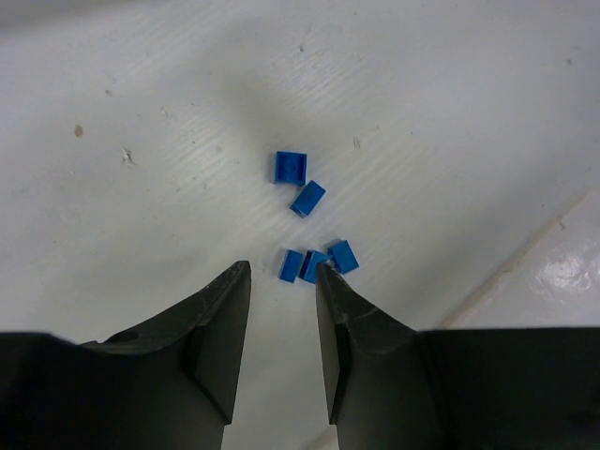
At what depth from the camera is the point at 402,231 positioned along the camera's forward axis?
0.205m

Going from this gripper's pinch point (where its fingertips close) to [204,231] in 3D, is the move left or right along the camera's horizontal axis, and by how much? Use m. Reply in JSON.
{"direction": "left", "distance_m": 0.044}

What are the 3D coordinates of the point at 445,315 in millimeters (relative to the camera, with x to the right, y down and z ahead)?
(81, 48, 205)

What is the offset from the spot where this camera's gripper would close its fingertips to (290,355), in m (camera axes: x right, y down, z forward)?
(-0.001, 0.049, 0.042)

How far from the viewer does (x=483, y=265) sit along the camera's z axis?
0.211 metres

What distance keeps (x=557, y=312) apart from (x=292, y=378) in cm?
16.0

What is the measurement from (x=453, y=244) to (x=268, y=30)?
0.516 feet

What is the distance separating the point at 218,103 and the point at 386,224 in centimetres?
11.1

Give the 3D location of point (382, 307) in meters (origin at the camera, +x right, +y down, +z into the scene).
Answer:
(0.044, 0.042, 0.201)

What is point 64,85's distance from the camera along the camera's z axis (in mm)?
182

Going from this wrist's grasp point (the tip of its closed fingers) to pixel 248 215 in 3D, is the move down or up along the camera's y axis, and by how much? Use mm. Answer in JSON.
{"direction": "up", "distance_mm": 24}

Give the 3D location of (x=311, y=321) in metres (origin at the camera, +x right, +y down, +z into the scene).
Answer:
(0.005, 0.048, 0.194)

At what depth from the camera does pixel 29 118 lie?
17.8 centimetres

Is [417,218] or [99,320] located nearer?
[99,320]

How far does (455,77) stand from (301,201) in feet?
0.395

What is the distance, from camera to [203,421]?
8.0 cm

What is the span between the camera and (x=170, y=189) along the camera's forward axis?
187 millimetres

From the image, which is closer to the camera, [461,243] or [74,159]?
[74,159]

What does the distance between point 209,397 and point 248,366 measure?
109 millimetres

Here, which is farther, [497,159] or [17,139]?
[497,159]

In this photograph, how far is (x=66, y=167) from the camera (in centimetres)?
18.0

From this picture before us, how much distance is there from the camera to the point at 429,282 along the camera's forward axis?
0.205m

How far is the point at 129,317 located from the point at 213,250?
0.052 metres

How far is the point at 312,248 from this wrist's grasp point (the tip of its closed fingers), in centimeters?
4.9

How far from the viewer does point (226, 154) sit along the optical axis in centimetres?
19.2
